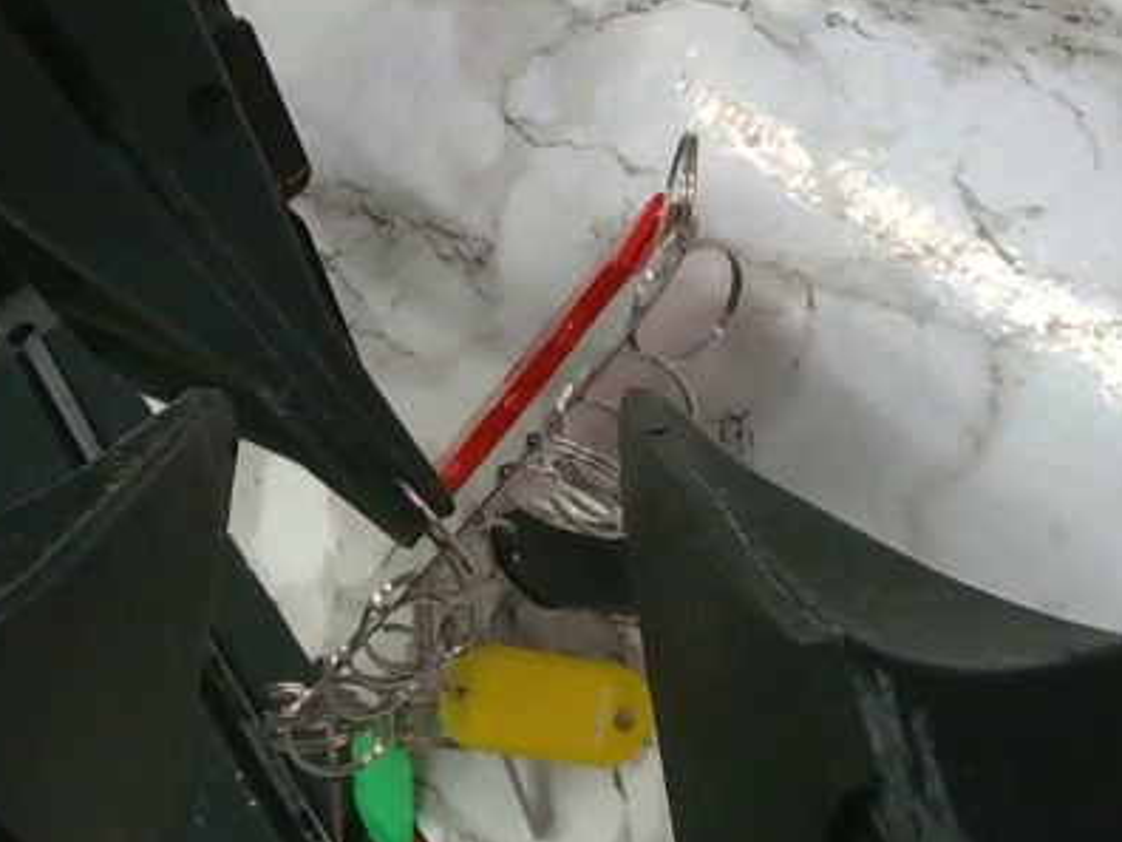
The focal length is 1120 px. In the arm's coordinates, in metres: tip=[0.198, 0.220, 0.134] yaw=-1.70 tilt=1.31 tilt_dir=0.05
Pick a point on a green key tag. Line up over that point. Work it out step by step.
Green key tag: pixel (386, 783)
Spot straight below the gripper: (752, 527)
Gap right in the image ≈ -0.095 m
Gap up in the image ≈ -0.053 m
Image right, in the arm's axes = (cos(yaw), sin(yaw)) = (cos(-1.70), sin(-1.70)) = (-0.129, -0.992)
Image up, in the arm's axes = (-sin(yaw), cos(yaw)) = (0.992, -0.129)
Move = gap right × image right + gap up × image up = -0.095 × (-0.129, -0.992) + (-0.053) × (0.992, -0.129) = (-0.040, 0.101) m
Target = tip + move = (0.198, 0.220) + (-0.040, 0.101) = (0.158, 0.321) m
Length of the move = √((-0.040)² + 0.101²) = 0.109 m
Lined up to begin with (within 0.02 m)? 0.109 ≥ 0.02, so no
